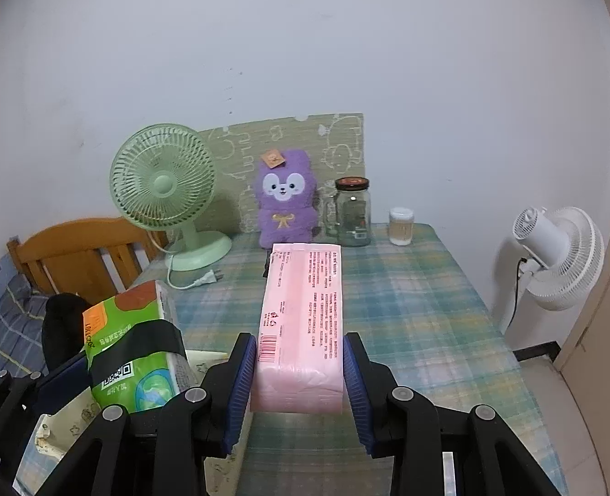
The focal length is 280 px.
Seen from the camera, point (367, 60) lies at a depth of 20.5 inches.
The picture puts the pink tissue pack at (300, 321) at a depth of 4.8 inches.
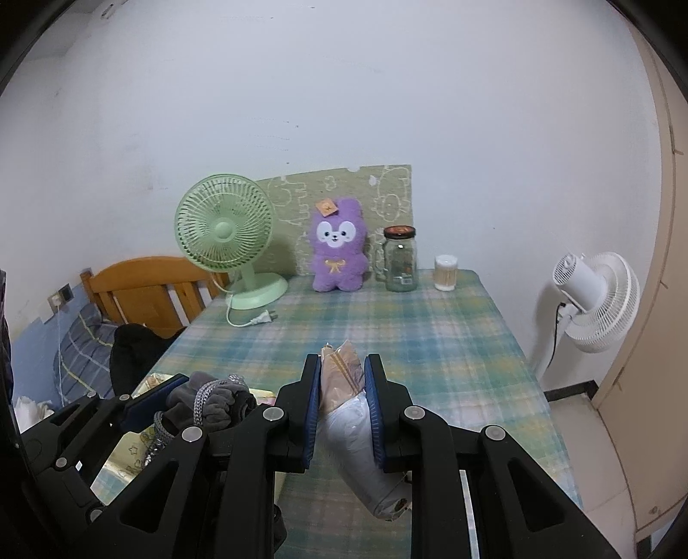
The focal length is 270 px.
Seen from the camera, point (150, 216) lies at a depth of 27.4 inches.
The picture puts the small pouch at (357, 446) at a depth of 3.4 inches.
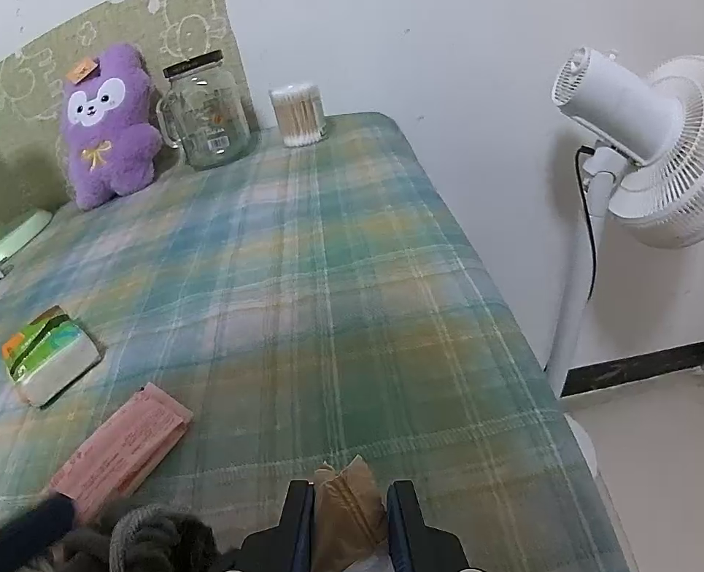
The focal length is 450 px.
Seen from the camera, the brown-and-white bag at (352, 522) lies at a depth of 4.0 inches.
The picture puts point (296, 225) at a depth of 12.6 inches.
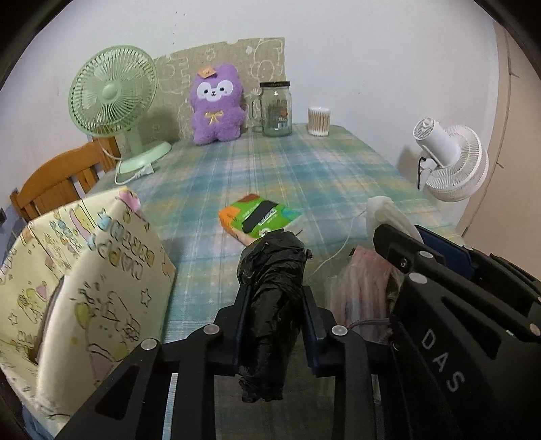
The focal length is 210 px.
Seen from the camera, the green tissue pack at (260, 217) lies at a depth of 7.9 inches.
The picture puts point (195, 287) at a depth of 6.8 inches.
